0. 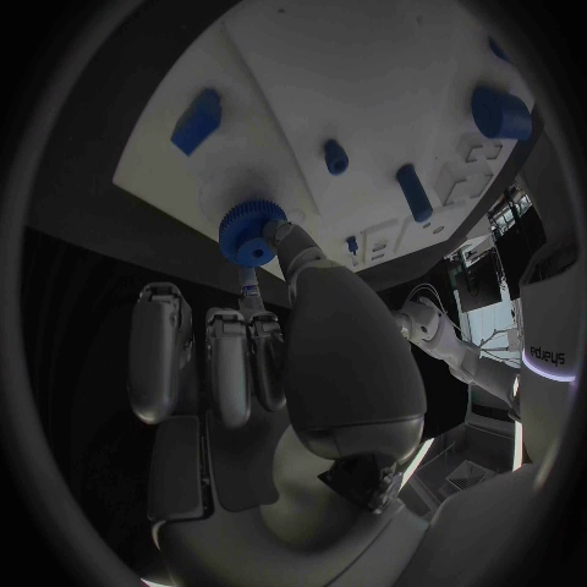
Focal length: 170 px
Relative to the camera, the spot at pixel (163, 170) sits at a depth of 8.1 centimeters.
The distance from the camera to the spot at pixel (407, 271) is 47.2 centimeters.
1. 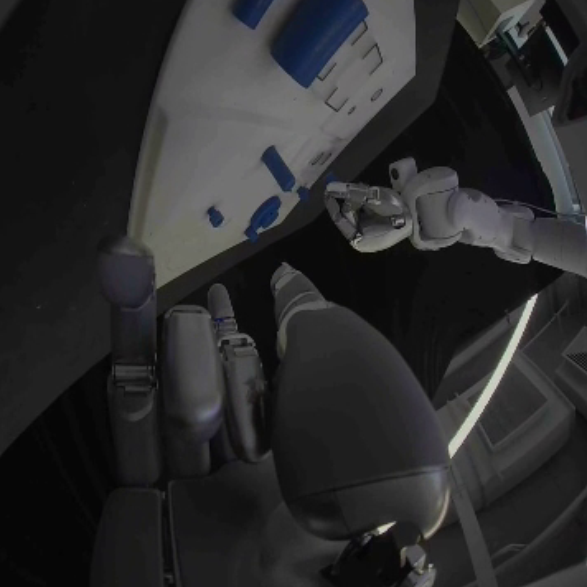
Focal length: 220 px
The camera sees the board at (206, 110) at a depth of 12.3 centimeters.
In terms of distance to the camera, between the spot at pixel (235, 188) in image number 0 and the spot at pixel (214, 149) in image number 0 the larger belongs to the spot at pixel (235, 188) in image number 0.
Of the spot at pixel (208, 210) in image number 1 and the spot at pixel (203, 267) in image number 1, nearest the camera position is the spot at pixel (208, 210) in image number 1.
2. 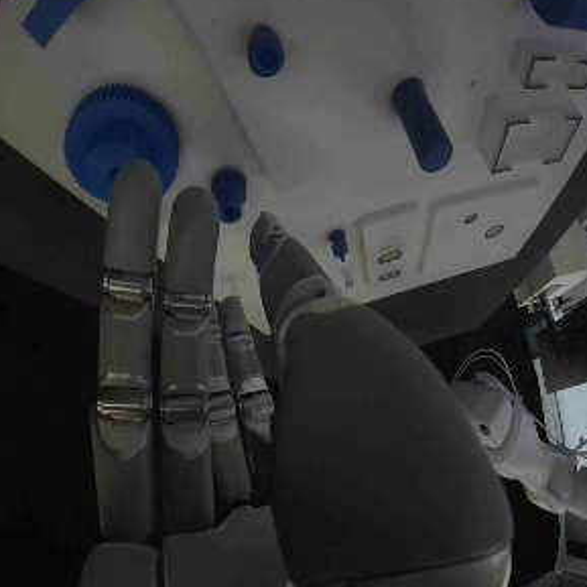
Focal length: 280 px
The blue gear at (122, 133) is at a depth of 10.6 centimeters.
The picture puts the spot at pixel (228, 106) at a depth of 12.5 centimeters.
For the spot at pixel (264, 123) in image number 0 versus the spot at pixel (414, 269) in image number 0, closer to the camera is the spot at pixel (264, 123) in image number 0.
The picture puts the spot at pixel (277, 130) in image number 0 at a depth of 8.1 centimeters.
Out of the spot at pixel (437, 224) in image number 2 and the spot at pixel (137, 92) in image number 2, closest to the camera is the spot at pixel (137, 92) in image number 2.
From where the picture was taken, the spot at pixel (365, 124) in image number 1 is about 34.6 centimeters away.
